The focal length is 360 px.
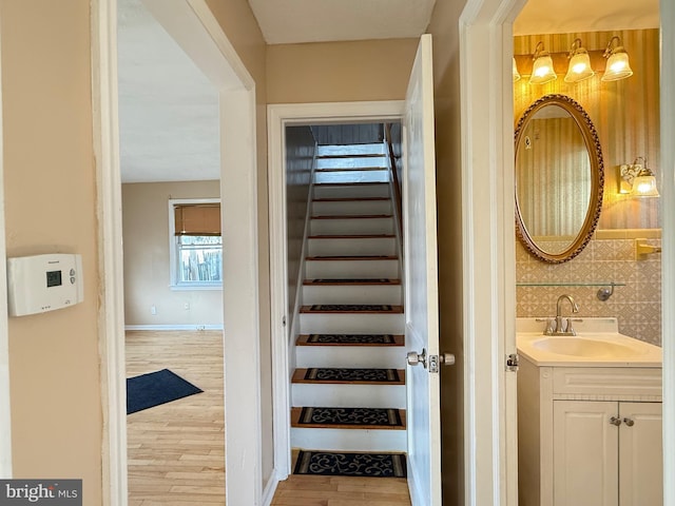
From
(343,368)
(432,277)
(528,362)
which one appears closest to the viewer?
(432,277)

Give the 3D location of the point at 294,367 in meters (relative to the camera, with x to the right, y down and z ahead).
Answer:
(-0.31, 0.82, 2.59)

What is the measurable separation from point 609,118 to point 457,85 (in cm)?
106

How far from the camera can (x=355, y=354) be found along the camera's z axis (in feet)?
8.48

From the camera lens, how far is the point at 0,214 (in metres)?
0.52

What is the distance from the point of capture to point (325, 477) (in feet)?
6.73

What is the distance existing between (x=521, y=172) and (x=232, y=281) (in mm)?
1578

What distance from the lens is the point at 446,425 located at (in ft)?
5.36

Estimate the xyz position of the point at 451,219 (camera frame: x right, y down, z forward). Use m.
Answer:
(0.46, -0.13, 1.45)

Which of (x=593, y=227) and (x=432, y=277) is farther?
(x=593, y=227)

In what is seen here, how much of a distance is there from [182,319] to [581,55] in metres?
5.75

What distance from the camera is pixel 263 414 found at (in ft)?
5.99

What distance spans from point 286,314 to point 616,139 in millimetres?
1960

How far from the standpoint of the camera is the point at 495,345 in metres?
1.19

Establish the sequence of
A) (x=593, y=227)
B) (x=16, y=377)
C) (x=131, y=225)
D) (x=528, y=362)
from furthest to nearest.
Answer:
(x=131, y=225), (x=593, y=227), (x=528, y=362), (x=16, y=377)

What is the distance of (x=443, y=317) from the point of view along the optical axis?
163 centimetres

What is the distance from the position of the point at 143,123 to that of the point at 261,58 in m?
2.00

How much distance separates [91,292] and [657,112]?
2488 millimetres

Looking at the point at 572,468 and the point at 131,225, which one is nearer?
the point at 572,468

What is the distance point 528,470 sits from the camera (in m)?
1.53

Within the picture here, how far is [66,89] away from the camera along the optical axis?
25.7 inches

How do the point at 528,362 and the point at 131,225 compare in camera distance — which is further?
the point at 131,225

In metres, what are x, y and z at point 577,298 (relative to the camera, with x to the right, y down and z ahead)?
(1.23, 0.23, 1.84)
